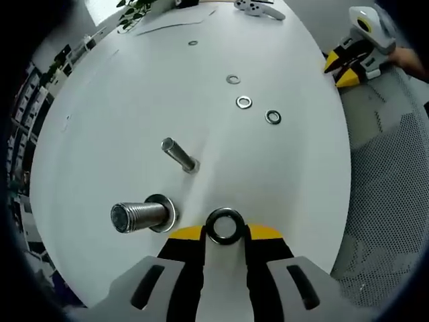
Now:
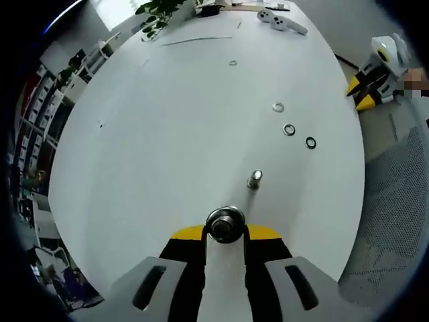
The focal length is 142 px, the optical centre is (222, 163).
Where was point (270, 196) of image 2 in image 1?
[218, 185]
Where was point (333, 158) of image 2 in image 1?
[310, 139]
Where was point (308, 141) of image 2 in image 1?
[274, 117]
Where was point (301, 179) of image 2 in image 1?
[264, 164]
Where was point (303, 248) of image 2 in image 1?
hidden
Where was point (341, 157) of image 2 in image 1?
[321, 138]
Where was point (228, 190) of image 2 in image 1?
[166, 178]
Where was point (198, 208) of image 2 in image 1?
[135, 198]
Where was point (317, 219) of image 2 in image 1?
[289, 219]
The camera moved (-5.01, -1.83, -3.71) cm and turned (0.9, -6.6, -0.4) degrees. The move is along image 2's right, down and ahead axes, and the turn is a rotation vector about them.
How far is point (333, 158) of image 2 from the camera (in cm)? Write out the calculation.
Same point in image 1: (310, 139)
Lens distortion: too large to triangulate
Depth by eye ≈ 16.9 cm
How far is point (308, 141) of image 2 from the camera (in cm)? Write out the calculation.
Same point in image 1: (274, 117)
Lens distortion: too large to triangulate
Depth by eye ≈ 18.2 cm
